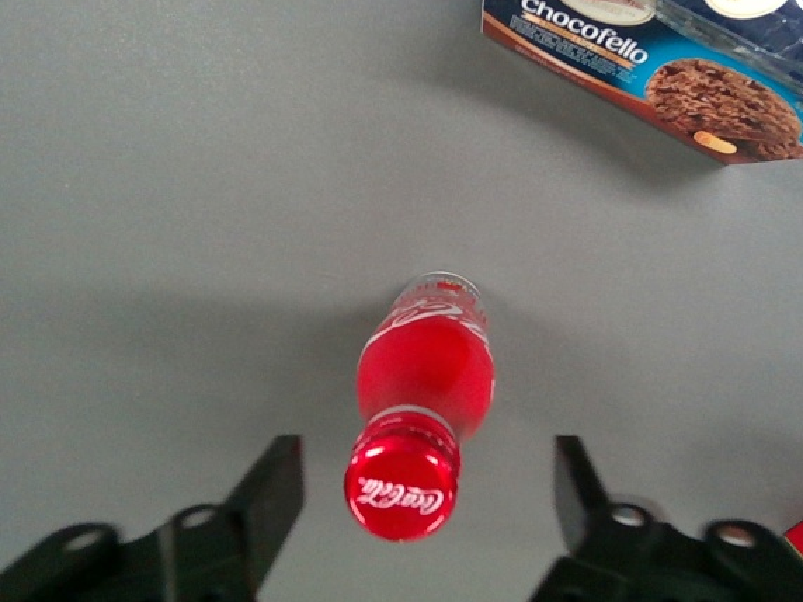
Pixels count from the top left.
### To push the box located at (685, 42) off the farther of the photo's left and right edges, which side of it do I poke, right or left?
right

### Suppose someone pokes the box located at (685, 42) so it slides left in the picture; does it go toward the centre or away from the centre of the frame?
toward the centre

